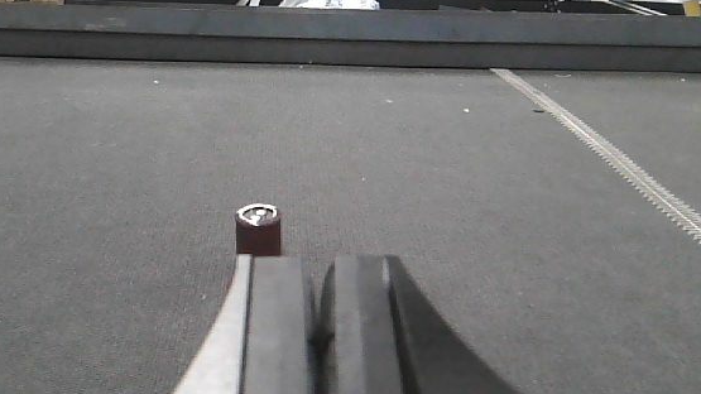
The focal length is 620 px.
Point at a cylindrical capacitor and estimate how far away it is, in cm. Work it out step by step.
Position in the image: (257, 227)
Endpoints: (235, 229), (281, 229)
Span in the image = 281 − 235 = 46 px
Actual span ≈ 2.9 cm
Distance from the camera = focal length × actual span / span in the image = 620 × 2.9 / 46 = 39.1 cm
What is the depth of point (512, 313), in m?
0.374
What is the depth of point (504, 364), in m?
0.339
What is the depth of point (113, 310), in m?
0.360
